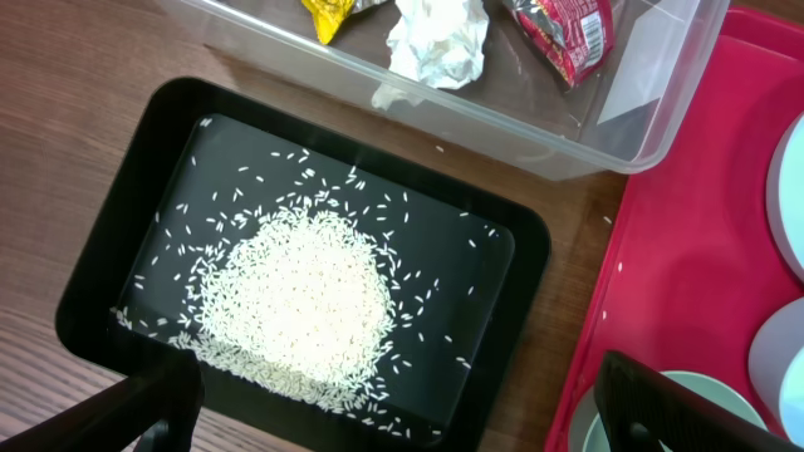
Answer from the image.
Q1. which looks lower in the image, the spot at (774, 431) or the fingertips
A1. the spot at (774, 431)

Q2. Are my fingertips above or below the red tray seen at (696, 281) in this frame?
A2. below

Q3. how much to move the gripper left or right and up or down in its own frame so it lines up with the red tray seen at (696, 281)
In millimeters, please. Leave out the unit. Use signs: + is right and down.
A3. (+215, +93)

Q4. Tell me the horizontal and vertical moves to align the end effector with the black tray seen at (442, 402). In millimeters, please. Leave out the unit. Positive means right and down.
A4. (+29, +163)

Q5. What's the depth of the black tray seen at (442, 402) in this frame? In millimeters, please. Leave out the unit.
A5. 284

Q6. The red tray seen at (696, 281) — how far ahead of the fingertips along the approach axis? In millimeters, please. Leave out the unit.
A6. 177

